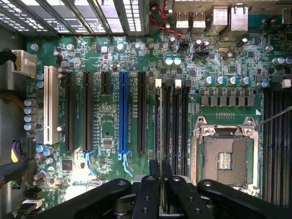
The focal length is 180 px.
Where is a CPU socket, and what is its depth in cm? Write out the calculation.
Position in the image: (224, 157)
Edge pixels: (191, 155), (257, 156)
Size in the image = √((257 - 191)² + (156 - 155)²) = 66 px
Real size ≈ 7.6 cm
Distance = focal length · real size / size in the image = 180 · 7.6 / 66 = 20.7 cm
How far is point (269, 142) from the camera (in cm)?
20.1
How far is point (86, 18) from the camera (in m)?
0.169
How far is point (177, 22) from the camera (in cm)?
18.9
